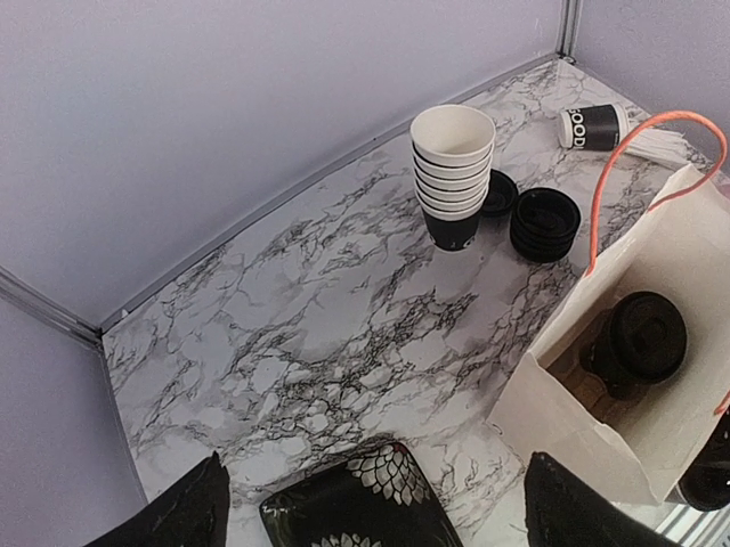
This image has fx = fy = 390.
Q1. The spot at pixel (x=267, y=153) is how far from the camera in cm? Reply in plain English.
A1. Approximately 57.1 centimetres.

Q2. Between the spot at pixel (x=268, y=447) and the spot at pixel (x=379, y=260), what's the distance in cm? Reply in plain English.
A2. 29.1 centimetres or so.

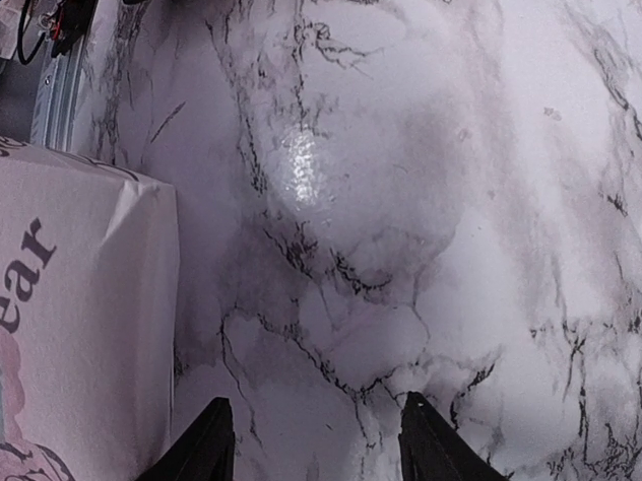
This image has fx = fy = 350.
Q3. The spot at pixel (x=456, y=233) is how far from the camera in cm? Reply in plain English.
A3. Approximately 9.5 centimetres.

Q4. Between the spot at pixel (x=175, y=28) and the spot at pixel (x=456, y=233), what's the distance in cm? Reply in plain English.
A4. 17.4 centimetres or so.

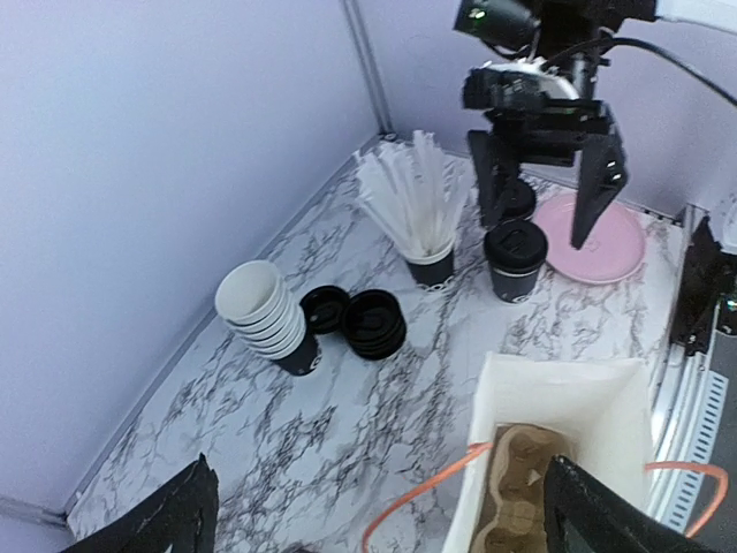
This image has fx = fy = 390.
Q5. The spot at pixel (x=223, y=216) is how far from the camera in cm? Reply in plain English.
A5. Approximately 68.1 centimetres.

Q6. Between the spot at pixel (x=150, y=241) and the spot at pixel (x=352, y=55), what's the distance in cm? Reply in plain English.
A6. 58.3 centimetres or so.

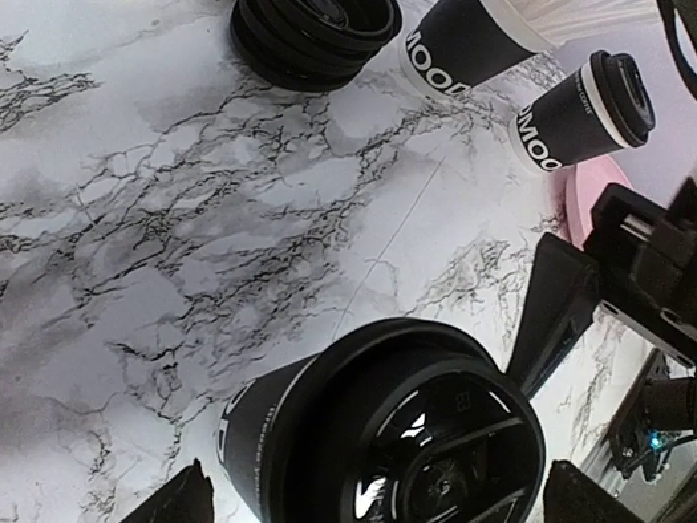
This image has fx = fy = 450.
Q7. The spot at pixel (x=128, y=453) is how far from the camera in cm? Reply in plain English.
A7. Approximately 16.9 centimetres.

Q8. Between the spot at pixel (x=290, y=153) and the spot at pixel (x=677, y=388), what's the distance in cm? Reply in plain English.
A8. 46.1 centimetres or so.

